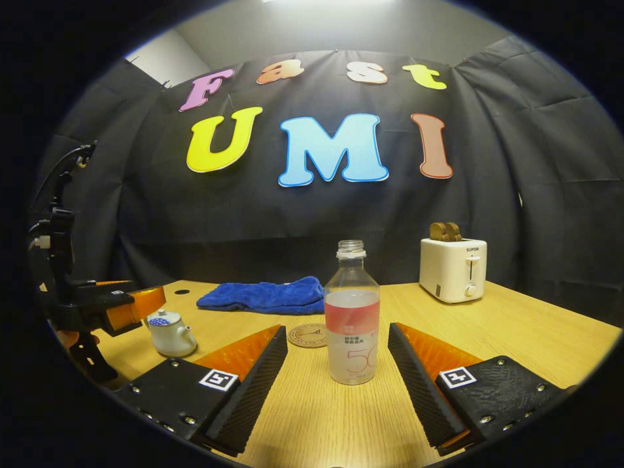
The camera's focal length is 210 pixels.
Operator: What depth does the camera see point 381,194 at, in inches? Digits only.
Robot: 24.6
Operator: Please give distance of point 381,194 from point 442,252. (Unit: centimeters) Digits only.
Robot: 30.4
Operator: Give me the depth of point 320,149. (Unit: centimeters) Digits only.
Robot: 65.1
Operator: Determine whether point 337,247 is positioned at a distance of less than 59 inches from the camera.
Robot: Yes.
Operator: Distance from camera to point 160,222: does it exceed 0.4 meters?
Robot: Yes.
